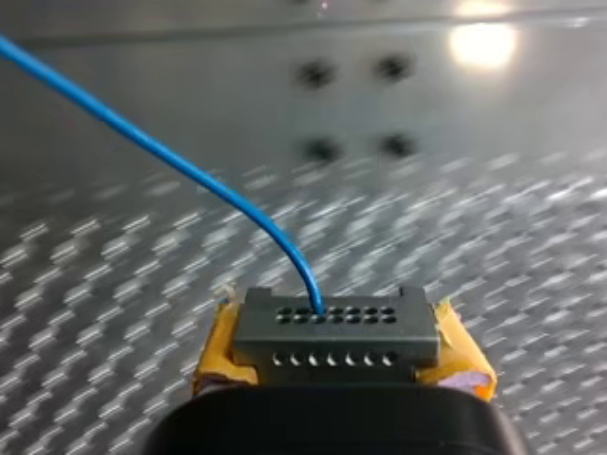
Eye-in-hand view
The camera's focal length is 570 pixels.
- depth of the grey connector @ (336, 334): 11.4 cm
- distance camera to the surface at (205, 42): 21.0 cm
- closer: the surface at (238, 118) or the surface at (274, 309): the surface at (274, 309)
